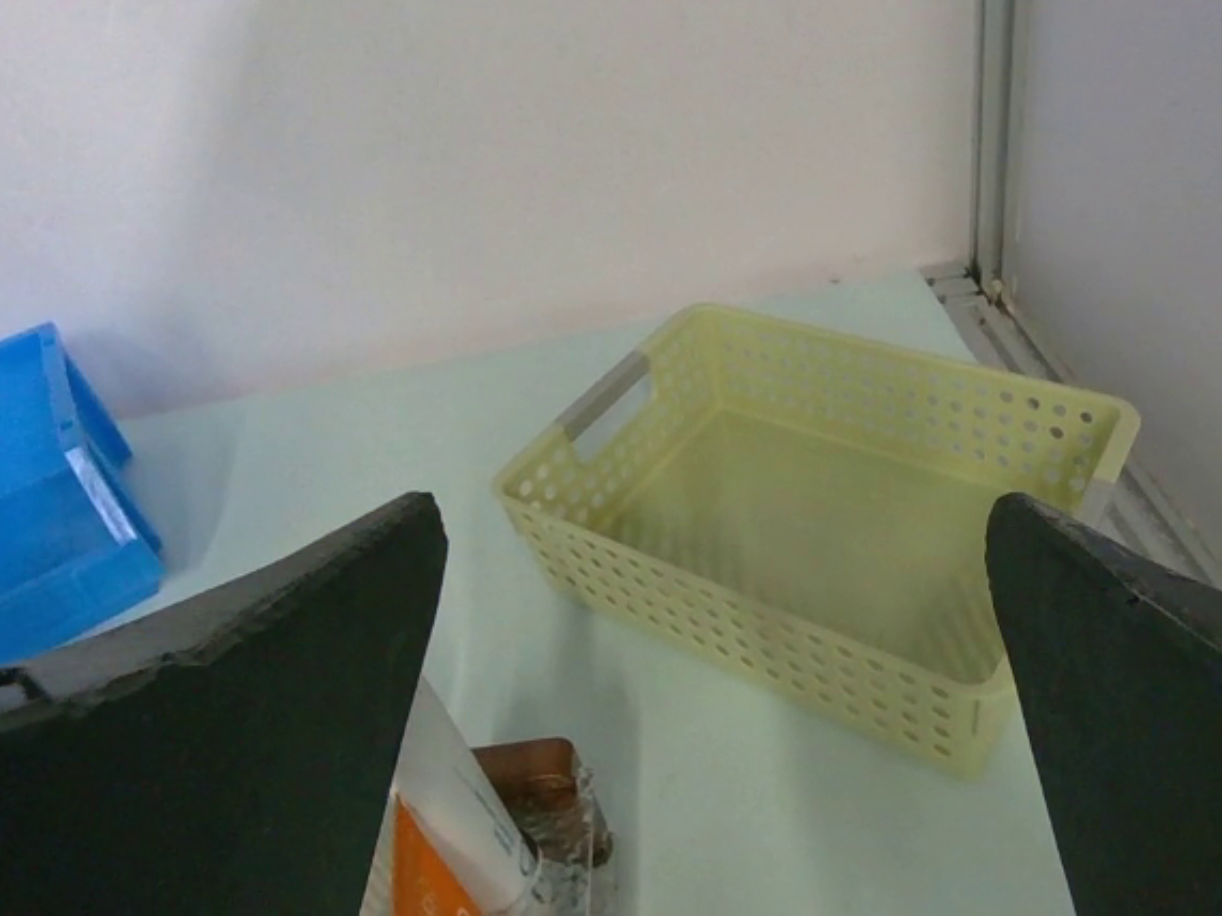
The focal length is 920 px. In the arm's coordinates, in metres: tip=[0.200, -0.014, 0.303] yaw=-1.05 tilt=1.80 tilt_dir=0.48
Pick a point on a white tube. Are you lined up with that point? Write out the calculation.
White tube: pixel (444, 788)
Where the gripper would land, going straight down: below the image
Offset right in the image ≈ -0.114 m
Offset up in the image ≈ 0.049 m
Image right, in the arm's axes = (cos(yaw), sin(yaw)) = (cos(-1.05), sin(-1.05)) = (0.498, -0.867)
Image up, in the arm's axes = (-sin(yaw), cos(yaw)) = (0.867, 0.498)
Move = offset right × image right + offset up × image up = -0.114 × (0.498, -0.867) + 0.049 × (0.867, 0.498) = (-0.014, 0.123) m
Goal = tip + move = (0.200, -0.014) + (-0.014, 0.123) = (0.186, 0.109) m
Distance to move = √((-0.014)² + 0.123²) = 0.124 m
Lined up (within 0.02 m)? 0.124 ≥ 0.02, so no
